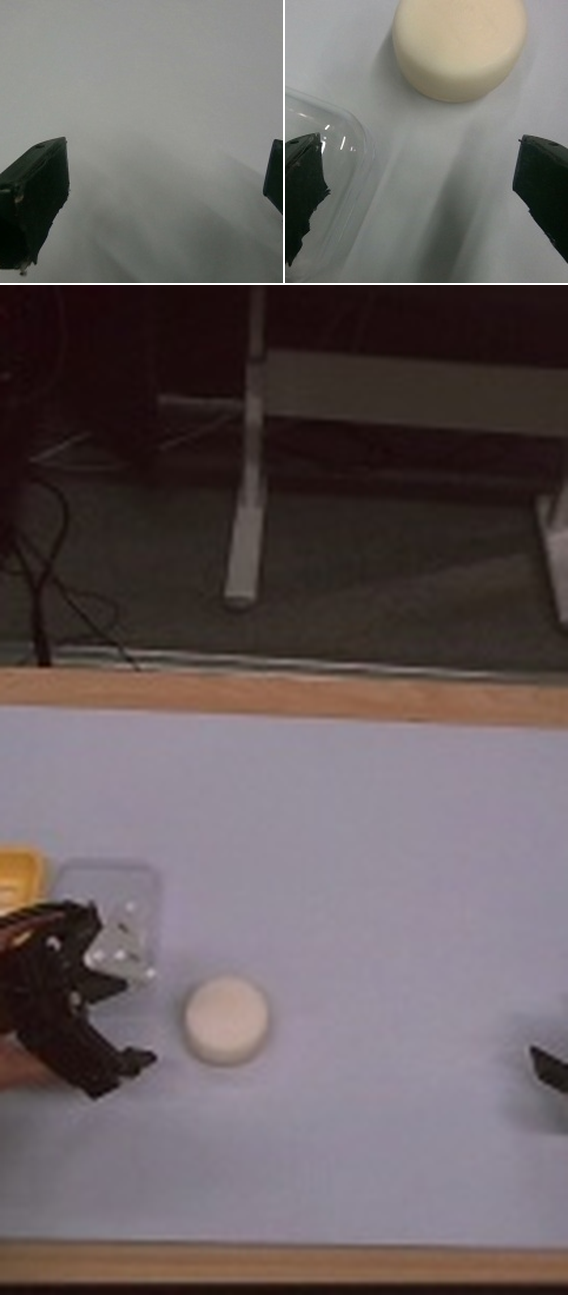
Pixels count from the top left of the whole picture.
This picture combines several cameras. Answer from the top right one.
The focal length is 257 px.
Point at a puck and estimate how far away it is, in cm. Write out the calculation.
Position in the image: (458, 47)
Edges: (395, 51), (520, 51)
Size in the image = 520 − 395 = 125 px
Real size ≈ 5.8 cm
Depth = focal length × real size ÷ size in the image = 257 × 5.8 ÷ 125 = 11.9 cm
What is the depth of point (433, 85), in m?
0.124
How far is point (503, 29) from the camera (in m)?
0.115
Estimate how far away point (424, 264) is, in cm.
13.6
